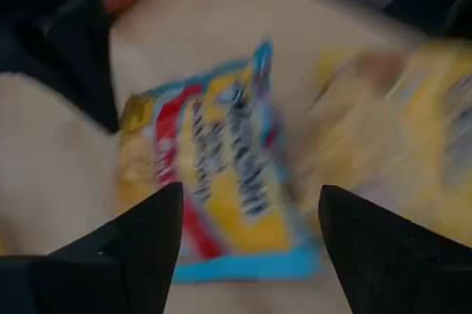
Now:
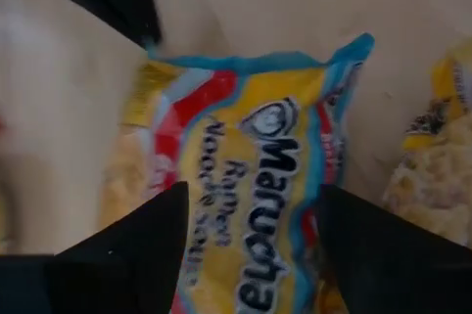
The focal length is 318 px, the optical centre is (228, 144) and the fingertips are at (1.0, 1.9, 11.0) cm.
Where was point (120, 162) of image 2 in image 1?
[132, 155]
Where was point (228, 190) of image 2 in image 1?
[215, 137]
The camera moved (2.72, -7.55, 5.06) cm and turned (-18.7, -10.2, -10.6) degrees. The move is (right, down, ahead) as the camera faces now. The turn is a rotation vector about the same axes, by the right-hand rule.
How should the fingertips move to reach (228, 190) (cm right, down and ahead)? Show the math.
Match in image 1: (215, 137)
Lens distortion: small
With the camera's turn undone = (215, 137) rotated by (18.7, 10.2, 10.6) degrees = (285, 31)
Disparity in y = 31 - 190 = -159 px
Pixels from centre = 31 - 144 = -113 px
Depth = (focal length * move down - pixels from centre * move ahead) / disparity = (318 * (-7.55) - (-113) * 5.06) / (-159) = (-2400.9 - (-571.78)) / (-159) = -1829.12 / (-159) = 11.5 cm
Right of the camera = (x - centre x) * depth / focal length = (228 - 228) * 11.5 / 318 = 0.0 cm
Down from the camera = (y - centre y) * depth / focal length = (190 - 144) * 11.5 / 318 = 1.7 cm
Offset = (right, down, depth) - fingertips = (0.0, 1.7, 11.5) - (1.0, 1.9, 11.0) = (-1.0, -0.2, 0.5) cm
Between the fingers? maybe
